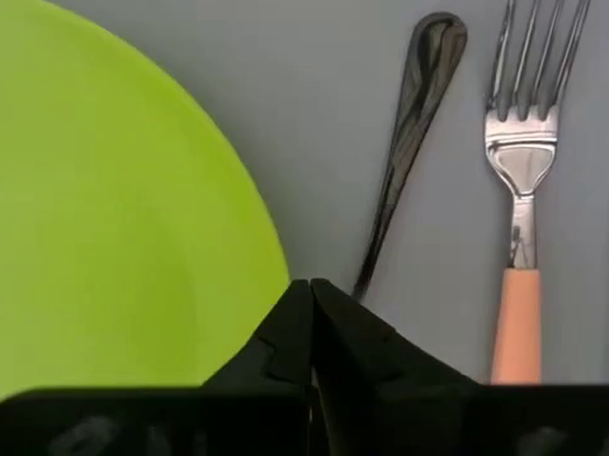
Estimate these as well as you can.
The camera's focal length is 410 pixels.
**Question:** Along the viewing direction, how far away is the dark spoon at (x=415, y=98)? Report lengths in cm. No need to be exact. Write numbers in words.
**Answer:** Fourteen centimetres

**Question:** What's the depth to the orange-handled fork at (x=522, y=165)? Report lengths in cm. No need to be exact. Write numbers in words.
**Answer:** Fourteen centimetres

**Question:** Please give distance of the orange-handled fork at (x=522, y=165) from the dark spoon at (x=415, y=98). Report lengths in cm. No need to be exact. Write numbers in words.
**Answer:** Four centimetres

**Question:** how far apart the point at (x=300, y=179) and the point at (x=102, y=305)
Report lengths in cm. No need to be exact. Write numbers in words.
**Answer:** Nine centimetres

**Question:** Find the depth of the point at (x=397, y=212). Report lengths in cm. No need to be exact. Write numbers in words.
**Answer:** Fifteen centimetres

